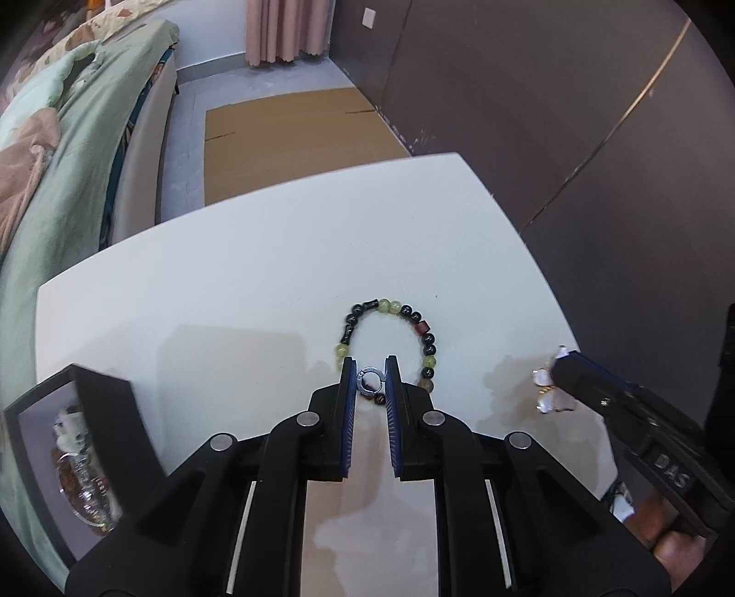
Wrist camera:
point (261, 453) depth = 7 cm
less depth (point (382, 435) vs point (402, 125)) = point (382, 435)
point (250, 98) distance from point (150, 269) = 118 cm
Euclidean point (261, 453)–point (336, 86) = 141 cm
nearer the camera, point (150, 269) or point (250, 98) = point (150, 269)
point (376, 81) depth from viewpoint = 91 cm
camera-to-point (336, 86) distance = 104 cm
